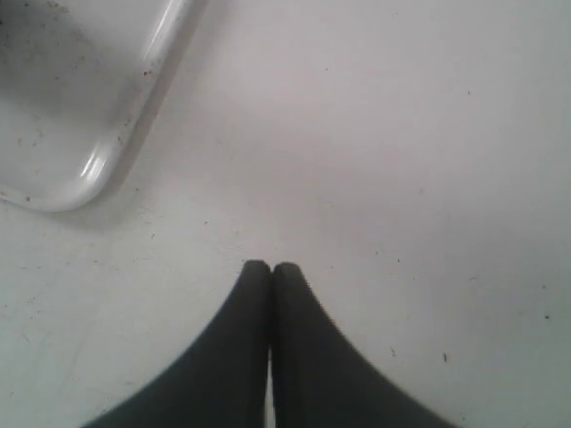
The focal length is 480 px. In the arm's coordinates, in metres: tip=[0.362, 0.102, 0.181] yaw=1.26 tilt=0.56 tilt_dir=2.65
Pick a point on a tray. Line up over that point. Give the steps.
Tray: pixel (60, 75)
Where the gripper would land: (231, 282)
Gap right in the image ≈ -0.108 m
Gap up in the image ≈ 0.122 m
Image right, in the arm's axes = (cos(yaw), sin(yaw)) = (cos(1.26), sin(1.26)) = (0.306, 0.952)
Image up, in the arm's axes = (-sin(yaw), cos(yaw)) = (-0.952, 0.306)
Move = gap right × image right + gap up × image up = -0.108 × (0.306, 0.952) + 0.122 × (-0.952, 0.306) = (-0.149, -0.065) m
Target = tip + move = (0.362, 0.102) + (-0.149, -0.065) = (0.213, 0.037) m
Length of the move = √((-0.149)² + (-0.065)²) = 0.163 m
Already lined up (within 0.02 m)? 0.163 ≥ 0.02, so no
